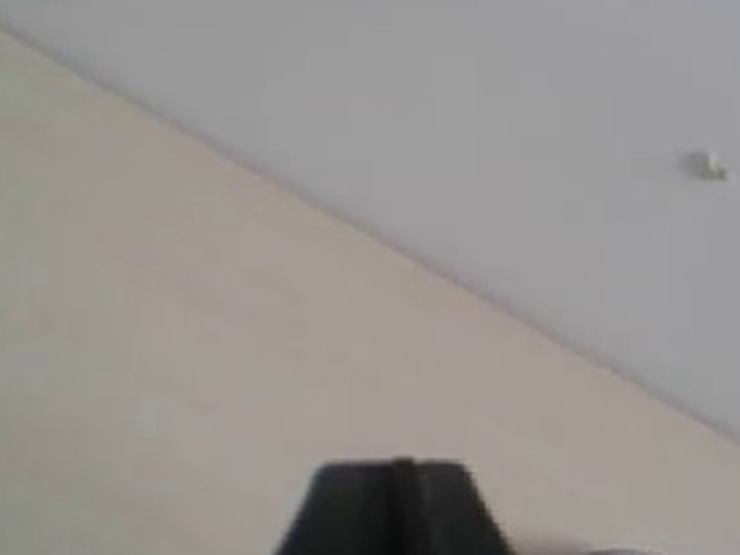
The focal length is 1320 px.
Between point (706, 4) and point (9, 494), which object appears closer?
point (9, 494)

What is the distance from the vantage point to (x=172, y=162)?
658mm

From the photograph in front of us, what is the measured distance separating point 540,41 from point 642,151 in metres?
0.08

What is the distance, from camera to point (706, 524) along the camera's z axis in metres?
0.63

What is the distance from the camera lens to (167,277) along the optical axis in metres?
0.57

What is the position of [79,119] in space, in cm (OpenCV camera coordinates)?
(-14.2, -7.7, 64.4)

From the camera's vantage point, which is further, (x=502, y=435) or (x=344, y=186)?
(x=344, y=186)

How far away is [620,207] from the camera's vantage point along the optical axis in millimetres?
677

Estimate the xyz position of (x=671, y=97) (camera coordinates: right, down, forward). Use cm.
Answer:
(14.9, -8.9, 64.6)

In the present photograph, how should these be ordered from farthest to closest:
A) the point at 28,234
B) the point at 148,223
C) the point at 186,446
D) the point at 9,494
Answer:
the point at 148,223 → the point at 28,234 → the point at 186,446 → the point at 9,494

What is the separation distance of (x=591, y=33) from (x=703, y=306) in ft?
0.53

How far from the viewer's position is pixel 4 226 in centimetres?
53.6

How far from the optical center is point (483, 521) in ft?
0.34

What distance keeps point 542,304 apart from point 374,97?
0.476ft

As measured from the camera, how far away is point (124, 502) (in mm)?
440

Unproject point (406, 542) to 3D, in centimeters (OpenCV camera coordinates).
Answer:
(0.3, 2.0, 10.0)

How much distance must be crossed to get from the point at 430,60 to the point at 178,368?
8.92 inches

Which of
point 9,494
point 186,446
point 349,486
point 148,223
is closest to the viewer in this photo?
point 349,486

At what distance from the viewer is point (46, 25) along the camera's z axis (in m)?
0.68

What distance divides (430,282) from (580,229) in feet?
0.27

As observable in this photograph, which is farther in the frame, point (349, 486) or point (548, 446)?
point (548, 446)

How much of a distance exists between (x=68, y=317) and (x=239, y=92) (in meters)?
0.21

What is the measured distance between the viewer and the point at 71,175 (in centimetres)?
59.5
